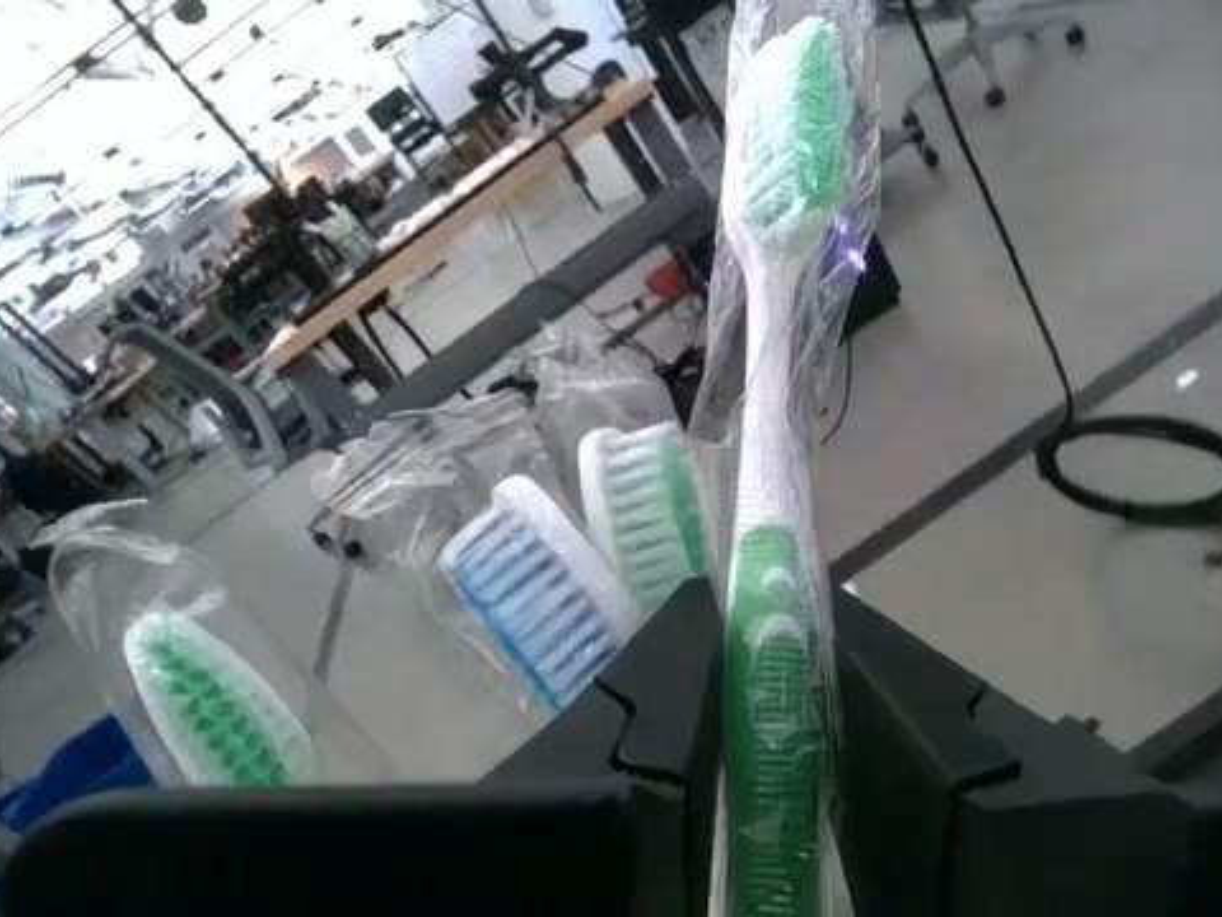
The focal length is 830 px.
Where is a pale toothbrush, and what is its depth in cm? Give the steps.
Location: (528, 571)
Opposite edges: (490, 630), (588, 545)
Apparent size = sqrt((588 - 490)**2 + (630 - 545)**2) = 130 px
Physical size ~ 1.9 cm
Distance from the camera = focal length * physical size / apparent size = 830 * 1.9 / 130 = 12.1 cm
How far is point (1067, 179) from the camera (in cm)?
225.6
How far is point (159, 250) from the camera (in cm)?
421.1
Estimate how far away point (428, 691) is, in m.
2.094
